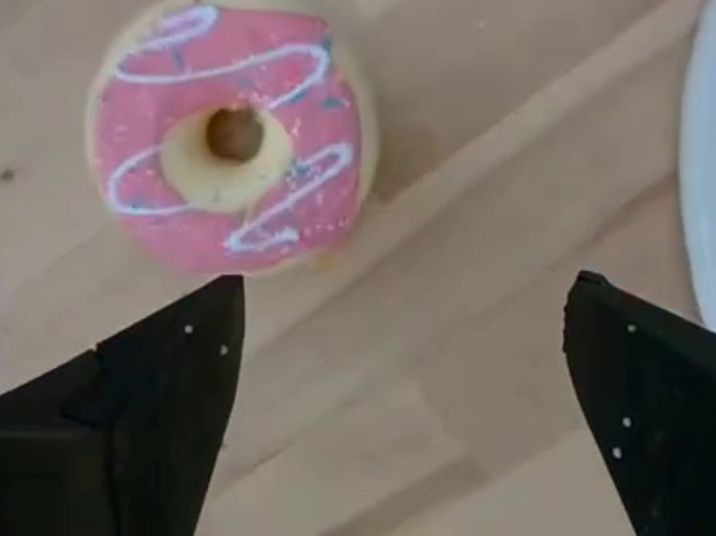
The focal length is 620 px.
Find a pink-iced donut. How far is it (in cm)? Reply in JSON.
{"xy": [228, 52], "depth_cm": 15.5}
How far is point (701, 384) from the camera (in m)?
0.073
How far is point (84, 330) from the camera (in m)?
0.200
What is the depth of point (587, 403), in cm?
9.9
